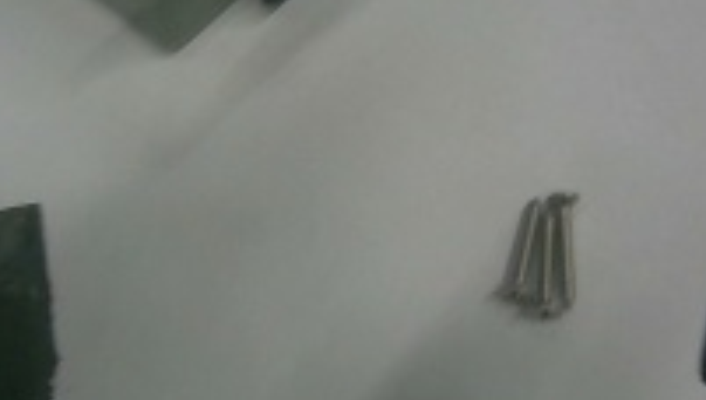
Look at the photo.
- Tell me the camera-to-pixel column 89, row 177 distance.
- 6.3 inches or so.
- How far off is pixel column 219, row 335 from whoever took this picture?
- Depth: 5.8 inches.
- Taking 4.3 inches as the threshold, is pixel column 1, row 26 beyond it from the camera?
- yes
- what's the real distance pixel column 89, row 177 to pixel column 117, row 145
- About 0.4 inches, straight-line.
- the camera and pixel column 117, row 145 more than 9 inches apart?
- no
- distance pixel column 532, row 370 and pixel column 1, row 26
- approx 5.5 inches
